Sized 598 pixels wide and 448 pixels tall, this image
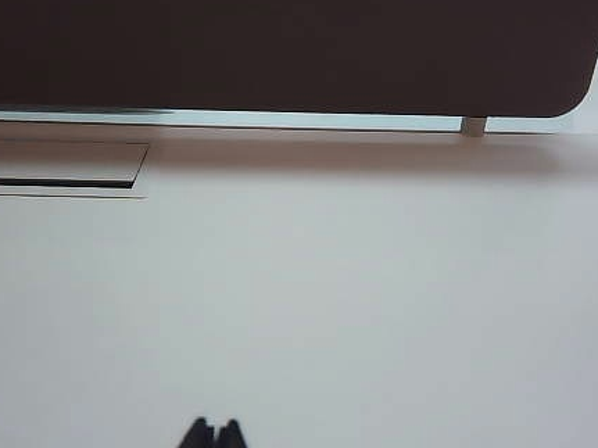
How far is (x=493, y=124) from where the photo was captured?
67.5 centimetres

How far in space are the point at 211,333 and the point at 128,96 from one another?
32.0 cm

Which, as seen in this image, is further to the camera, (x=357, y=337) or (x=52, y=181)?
(x=52, y=181)

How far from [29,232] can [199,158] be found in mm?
169

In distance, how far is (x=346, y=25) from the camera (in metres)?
0.560

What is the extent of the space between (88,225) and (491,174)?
0.346m

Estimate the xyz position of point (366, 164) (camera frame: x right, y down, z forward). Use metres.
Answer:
(0.061, -0.054, 0.570)

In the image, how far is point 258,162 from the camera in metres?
0.561

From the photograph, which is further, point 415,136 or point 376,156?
point 415,136

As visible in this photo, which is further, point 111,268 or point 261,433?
point 111,268

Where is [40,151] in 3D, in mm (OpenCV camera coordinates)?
(-230, -64, 556)

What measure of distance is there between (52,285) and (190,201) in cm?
13.6

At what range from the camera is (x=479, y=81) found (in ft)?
1.958

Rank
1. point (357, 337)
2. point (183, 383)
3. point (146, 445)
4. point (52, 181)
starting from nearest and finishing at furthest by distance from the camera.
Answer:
point (146, 445), point (183, 383), point (357, 337), point (52, 181)

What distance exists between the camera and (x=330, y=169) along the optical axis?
55.7cm

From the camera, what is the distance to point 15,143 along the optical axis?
568 mm

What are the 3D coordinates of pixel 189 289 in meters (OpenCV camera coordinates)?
(-0.068, 0.040, 0.391)

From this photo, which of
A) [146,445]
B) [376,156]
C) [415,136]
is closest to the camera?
[146,445]

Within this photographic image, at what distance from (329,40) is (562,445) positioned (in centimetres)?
39.0

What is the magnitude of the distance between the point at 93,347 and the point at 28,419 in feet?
0.175

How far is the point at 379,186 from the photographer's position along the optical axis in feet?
1.744

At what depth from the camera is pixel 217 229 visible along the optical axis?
1.494ft

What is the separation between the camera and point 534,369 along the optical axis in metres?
0.346
